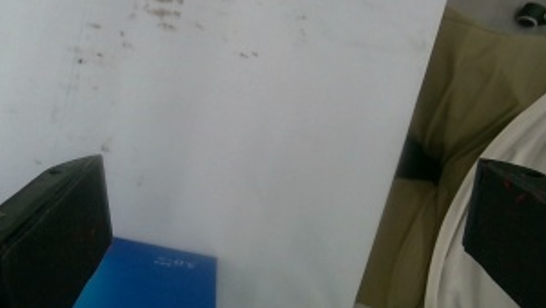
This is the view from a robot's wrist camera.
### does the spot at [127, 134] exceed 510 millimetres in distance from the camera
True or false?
false

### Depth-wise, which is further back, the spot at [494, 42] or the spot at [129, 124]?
the spot at [494, 42]

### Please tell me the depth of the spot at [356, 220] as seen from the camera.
364 millimetres

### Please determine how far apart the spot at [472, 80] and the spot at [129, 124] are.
377 millimetres

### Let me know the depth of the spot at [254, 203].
348 millimetres

